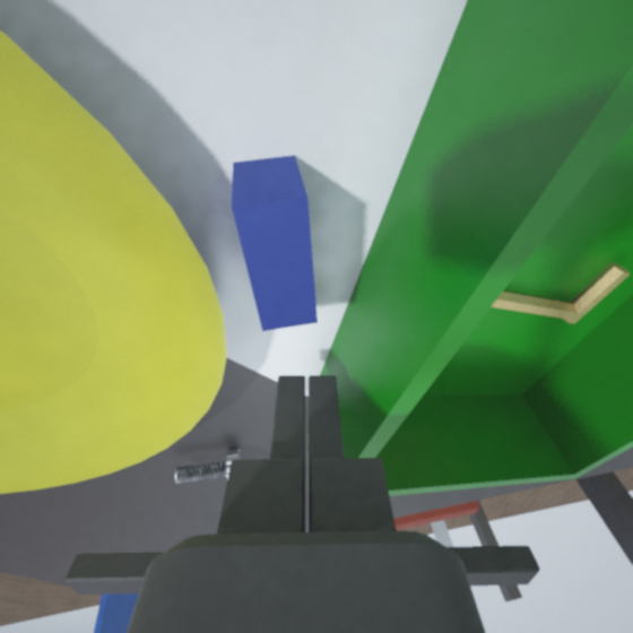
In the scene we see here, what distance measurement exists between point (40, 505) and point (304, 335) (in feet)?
0.799

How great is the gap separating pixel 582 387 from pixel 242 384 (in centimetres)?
19.1

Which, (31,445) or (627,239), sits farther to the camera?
(31,445)

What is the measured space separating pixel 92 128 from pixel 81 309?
77mm

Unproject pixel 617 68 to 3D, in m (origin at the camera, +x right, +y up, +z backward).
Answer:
(0.045, 0.037, -0.052)

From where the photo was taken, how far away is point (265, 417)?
0.694 ft

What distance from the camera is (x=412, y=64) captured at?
0.309 ft

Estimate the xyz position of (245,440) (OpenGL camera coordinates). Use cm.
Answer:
(-4.6, -8.1, -22.8)

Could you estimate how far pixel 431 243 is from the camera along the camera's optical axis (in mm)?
95

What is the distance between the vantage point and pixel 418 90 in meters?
0.099

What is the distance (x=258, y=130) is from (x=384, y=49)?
0.129 feet

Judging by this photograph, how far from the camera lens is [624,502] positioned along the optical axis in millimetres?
1498

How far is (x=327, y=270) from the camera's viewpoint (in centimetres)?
13.9

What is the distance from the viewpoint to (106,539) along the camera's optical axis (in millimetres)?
318

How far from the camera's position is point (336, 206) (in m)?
0.120

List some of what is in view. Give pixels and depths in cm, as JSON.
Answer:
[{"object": "block", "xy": [276, 240], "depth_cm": 9.3}, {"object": "hex key", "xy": [563, 308], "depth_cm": 16.6}, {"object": "bin", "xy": [469, 237], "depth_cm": 8.1}, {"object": "bolt", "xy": [207, 469], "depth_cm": 21.9}]

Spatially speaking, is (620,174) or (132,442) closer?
(620,174)

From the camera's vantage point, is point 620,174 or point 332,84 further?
point 620,174
